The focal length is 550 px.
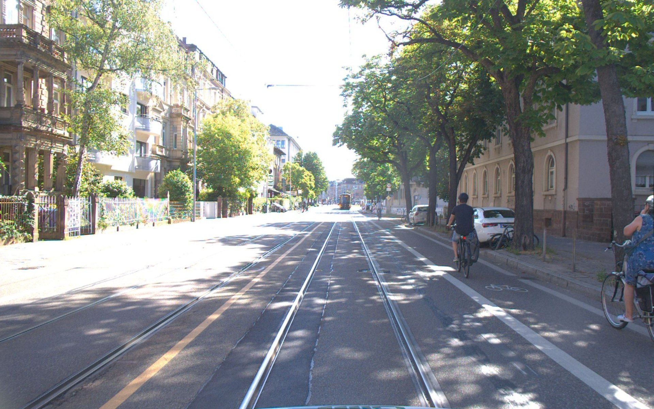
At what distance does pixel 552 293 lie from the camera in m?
10.2

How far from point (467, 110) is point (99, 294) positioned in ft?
66.3

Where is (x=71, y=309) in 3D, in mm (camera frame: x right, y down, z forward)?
(-3787, 1491, 7971)

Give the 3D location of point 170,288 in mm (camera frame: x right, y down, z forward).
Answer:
(-2909, 1492, 9892)

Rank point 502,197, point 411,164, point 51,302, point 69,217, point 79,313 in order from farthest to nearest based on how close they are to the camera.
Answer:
1. point 411,164
2. point 502,197
3. point 69,217
4. point 51,302
5. point 79,313

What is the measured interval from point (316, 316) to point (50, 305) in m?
4.10

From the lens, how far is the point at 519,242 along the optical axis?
55.1 ft

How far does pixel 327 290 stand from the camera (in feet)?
32.4

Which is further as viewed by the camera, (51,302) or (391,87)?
(391,87)

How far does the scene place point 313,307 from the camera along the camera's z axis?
830 cm

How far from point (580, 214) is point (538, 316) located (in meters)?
16.6

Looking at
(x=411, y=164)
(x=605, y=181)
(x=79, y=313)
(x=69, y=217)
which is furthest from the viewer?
(x=411, y=164)

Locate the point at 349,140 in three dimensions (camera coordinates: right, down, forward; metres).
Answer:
(1.47, -4.96, 46.93)

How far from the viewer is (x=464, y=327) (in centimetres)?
698

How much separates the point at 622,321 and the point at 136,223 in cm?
2413

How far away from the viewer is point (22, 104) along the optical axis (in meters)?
24.5

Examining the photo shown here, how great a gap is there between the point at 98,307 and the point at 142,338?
2.00 m

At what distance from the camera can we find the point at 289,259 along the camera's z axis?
1507cm

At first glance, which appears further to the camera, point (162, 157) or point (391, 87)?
point (162, 157)

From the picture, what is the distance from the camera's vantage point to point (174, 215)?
115ft

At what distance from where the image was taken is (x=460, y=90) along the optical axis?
3193 centimetres

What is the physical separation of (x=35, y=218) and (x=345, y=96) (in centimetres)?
2039

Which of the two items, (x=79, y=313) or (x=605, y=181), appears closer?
(x=79, y=313)
